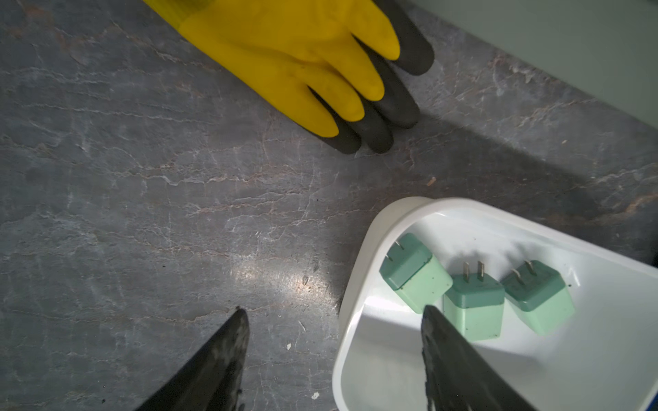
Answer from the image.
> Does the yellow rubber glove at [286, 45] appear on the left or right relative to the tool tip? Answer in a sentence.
To center on the yellow rubber glove at [286, 45], the arm must translate left.
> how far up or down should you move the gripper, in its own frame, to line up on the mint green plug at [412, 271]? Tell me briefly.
Move the gripper 38 mm down.
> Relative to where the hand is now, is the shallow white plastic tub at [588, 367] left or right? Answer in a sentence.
To reach the shallow white plastic tub at [588, 367], the hand has to go right.
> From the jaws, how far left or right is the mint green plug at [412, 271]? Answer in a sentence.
Centering the tool tip on the mint green plug at [412, 271] calls for a sideways translation of 63 mm to the right.
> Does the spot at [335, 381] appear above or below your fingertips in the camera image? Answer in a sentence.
In the camera image, the spot at [335, 381] is below the fingertips.
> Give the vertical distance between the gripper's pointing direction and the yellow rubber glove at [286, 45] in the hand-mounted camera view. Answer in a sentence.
Relative to where the jaws point in the wrist view, the yellow rubber glove at [286, 45] is 105 mm up.
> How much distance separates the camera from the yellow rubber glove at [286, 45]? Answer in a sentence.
The distance between the lens and the yellow rubber glove at [286, 45] is 150 mm.
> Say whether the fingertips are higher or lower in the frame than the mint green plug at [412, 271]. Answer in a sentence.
The fingertips are lower in the frame.
